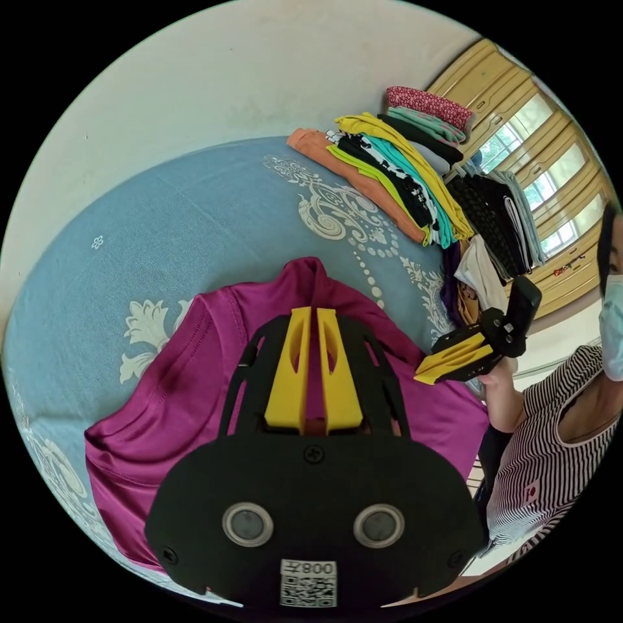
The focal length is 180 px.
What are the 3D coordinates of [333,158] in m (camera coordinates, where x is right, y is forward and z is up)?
(0.056, 0.395, 0.444)

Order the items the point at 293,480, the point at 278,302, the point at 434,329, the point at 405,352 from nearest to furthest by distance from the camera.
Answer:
the point at 293,480, the point at 278,302, the point at 405,352, the point at 434,329

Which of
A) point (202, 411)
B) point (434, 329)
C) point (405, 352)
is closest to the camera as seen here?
point (202, 411)

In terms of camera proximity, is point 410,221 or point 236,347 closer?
point 236,347

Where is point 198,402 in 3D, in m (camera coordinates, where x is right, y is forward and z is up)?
(-0.125, 0.161, -0.092)

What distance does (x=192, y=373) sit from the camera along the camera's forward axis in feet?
0.550

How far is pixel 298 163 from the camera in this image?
406 millimetres

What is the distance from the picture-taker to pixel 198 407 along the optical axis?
16.0 centimetres

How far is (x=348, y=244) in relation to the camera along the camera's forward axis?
35.0 cm

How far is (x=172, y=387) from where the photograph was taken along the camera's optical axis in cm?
15.2

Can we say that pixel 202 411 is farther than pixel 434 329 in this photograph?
No

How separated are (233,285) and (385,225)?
43.3 cm

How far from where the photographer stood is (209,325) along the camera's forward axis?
0.192 meters

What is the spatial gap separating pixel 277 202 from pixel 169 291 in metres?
0.258

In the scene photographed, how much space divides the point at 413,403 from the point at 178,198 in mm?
557

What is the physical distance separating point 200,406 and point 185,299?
0.435ft

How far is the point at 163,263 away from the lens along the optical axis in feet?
0.649

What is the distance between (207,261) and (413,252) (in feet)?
1.603

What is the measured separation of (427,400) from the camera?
289mm

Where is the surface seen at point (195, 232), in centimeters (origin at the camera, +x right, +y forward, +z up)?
(-18.6, 23.1, 13.3)

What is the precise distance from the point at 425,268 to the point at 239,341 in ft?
1.622

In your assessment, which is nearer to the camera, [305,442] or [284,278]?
[305,442]

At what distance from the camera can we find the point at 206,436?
15.3 cm
